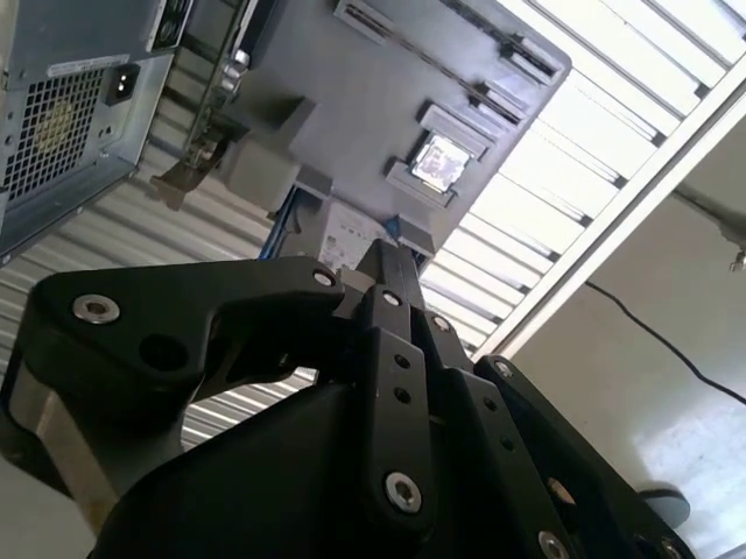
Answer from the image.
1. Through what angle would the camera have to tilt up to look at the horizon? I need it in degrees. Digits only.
59
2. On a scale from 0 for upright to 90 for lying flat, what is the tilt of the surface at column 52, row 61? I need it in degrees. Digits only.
1
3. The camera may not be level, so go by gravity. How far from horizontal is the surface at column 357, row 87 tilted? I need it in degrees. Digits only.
0
